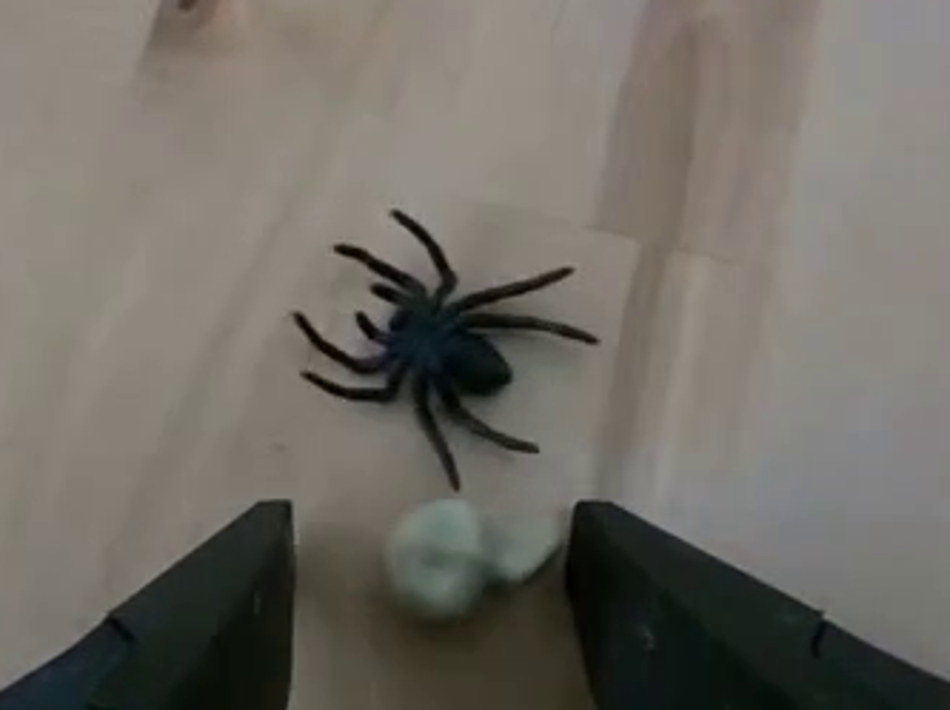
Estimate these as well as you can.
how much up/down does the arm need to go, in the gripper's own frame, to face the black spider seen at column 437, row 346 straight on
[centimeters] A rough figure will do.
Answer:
up by 2 centimeters
